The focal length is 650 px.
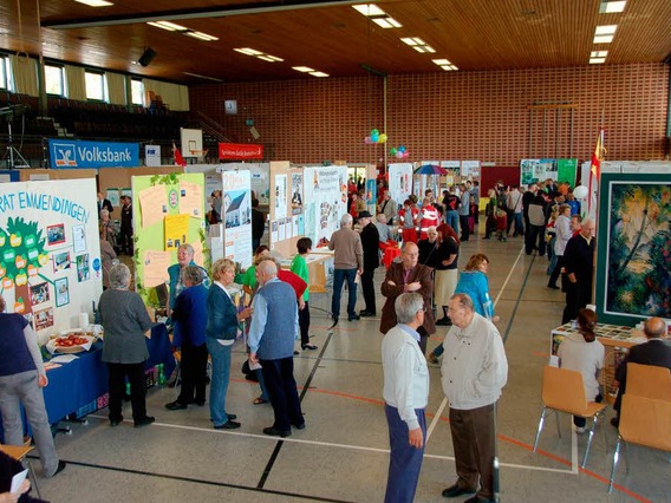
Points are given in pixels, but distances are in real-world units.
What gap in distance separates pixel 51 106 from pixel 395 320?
1638cm

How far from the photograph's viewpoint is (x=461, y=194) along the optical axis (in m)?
17.5

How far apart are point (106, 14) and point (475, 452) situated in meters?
11.7

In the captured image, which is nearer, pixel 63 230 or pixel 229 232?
pixel 63 230

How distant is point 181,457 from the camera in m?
5.05

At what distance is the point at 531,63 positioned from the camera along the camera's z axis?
20.8 meters

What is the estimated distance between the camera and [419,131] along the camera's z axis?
23.9 metres

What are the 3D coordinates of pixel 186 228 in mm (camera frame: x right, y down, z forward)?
(-1759, -271, 7597)

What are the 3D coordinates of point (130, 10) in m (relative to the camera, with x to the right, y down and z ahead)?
(-3.88, -4.57, 12.20)

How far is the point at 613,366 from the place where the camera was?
5.94 meters

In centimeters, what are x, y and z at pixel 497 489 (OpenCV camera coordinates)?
(103, 151, 415)

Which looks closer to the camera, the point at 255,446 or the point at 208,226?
the point at 255,446

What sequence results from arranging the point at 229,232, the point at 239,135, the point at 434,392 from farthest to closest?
the point at 239,135 → the point at 229,232 → the point at 434,392

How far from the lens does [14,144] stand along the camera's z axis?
16.0 metres

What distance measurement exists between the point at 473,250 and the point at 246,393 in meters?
10.3

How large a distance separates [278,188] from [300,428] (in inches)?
204

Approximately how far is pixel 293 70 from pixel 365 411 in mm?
18217

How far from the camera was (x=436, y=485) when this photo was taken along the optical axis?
4573 mm

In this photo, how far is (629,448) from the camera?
5.17m

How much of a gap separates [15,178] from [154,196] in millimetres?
4754

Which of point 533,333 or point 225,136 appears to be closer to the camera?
point 533,333

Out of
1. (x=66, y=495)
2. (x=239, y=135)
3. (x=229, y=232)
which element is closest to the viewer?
(x=66, y=495)

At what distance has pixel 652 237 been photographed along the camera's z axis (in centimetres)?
631
